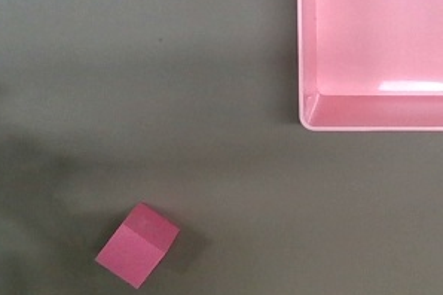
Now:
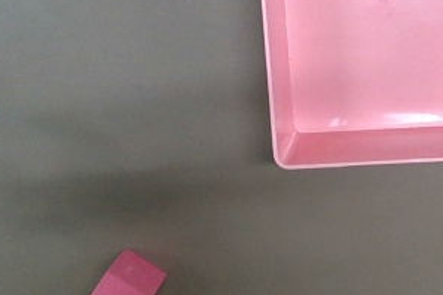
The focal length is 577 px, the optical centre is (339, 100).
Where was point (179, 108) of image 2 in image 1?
[201, 63]
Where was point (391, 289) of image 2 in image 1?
[404, 255]
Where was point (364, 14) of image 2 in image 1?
out of view
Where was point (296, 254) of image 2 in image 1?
[311, 215]
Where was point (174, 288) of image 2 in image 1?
[187, 243]
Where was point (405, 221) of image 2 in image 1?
[422, 189]
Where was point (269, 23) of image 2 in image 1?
out of view
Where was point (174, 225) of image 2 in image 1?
[190, 181]
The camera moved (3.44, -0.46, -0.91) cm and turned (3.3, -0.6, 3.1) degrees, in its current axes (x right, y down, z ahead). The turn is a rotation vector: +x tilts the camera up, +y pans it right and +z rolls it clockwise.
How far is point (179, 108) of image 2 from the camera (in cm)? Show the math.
Same point in image 1: (201, 63)
Lens distortion: small
Without the rotation = (201, 63) rotated by (-3.3, 0.6, -3.1) degrees = (207, 104)
Disparity in x = 207 - 179 = 28 px
Pixels from centre = 207 - 339 = -132 px
Depth = (focal length * move right - pixels from centre * move ahead) / disparity = (577 * 3.44 - (-132) * (-0.91)) / 28 = (1984.88 - 120.12) / 28 = 1864.76 / 28 = 66.6 cm
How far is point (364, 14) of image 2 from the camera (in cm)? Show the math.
Same point in image 1: out of view, so can't triangulate
Depth ≈ 63.9 cm
